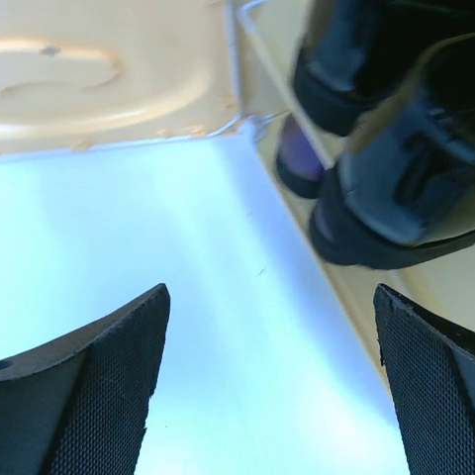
<question>How far the fingers are from the shoe located at <472, 153>?</question>
<answer>89 mm</answer>
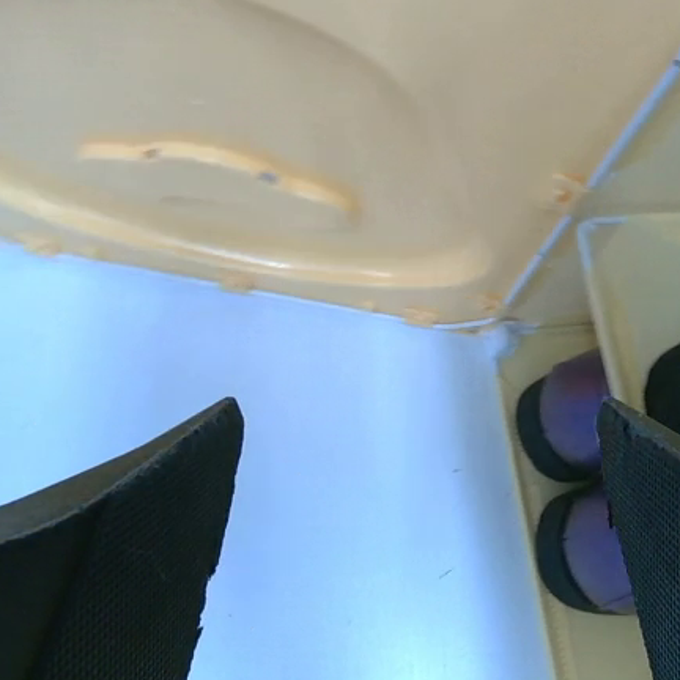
<question>How far the fingers are from the purple shoe located at <578, 553>?</question>
<answer>231 mm</answer>
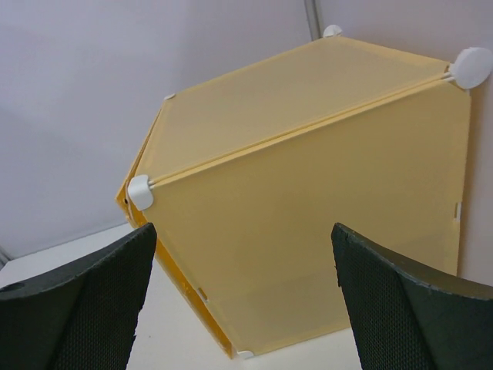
<question>How far the fingers are from the white corner connector located at <139, 192>?</question>
<answer>183 mm</answer>
